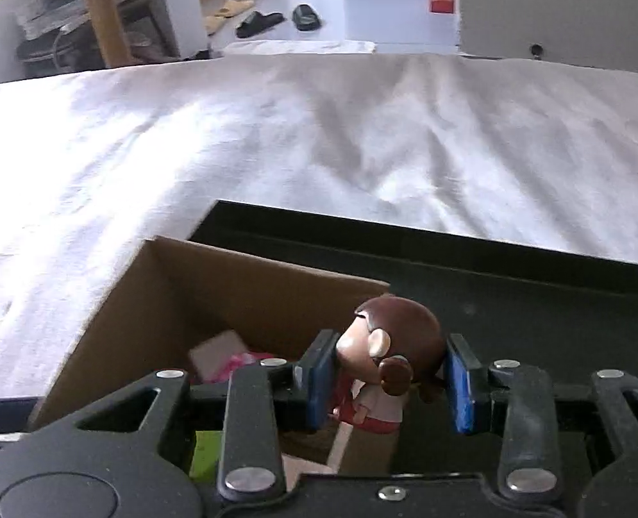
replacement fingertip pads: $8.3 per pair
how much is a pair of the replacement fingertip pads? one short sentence A pair of replacement fingertip pads costs $8.3.
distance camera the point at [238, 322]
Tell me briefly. Depth: 300 millimetres.
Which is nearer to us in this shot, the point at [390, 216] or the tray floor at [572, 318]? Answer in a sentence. The tray floor at [572, 318] is nearer.
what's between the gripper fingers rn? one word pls figurine
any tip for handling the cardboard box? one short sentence Keep the gripper clear of its thin walls so they don't bend or get dragged along.
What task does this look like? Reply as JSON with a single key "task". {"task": "moving a toy figure between a cardboard box and a black tray"}
